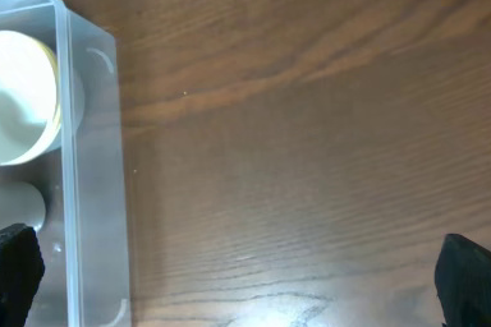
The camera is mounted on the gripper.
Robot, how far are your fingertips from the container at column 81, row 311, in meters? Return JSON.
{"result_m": 0.251}
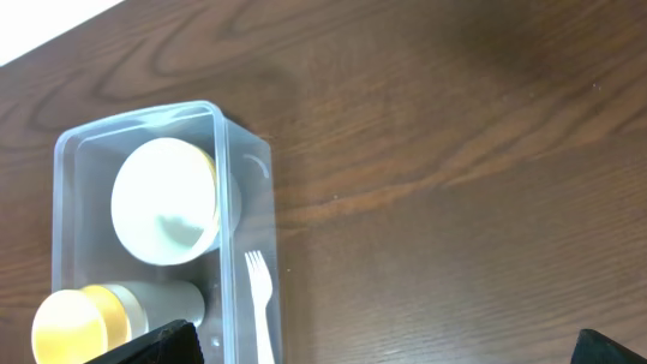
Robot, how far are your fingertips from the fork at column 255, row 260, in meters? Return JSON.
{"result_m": 0.285}
